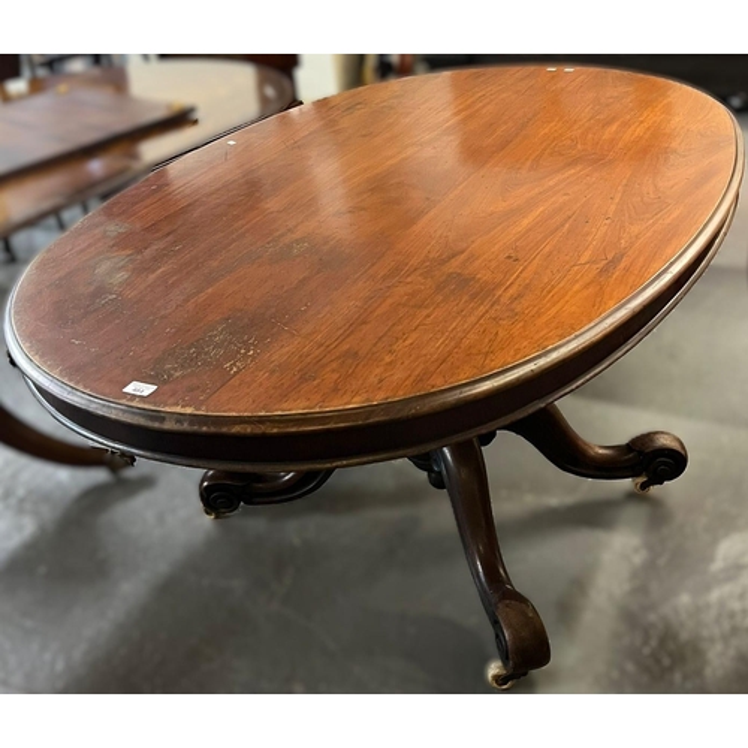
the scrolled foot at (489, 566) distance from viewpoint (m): 1.78
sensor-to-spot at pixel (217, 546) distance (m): 2.11
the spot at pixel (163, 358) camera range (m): 1.35
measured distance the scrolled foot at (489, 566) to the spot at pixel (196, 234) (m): 0.70
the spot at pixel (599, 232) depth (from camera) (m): 1.49
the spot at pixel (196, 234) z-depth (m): 1.60
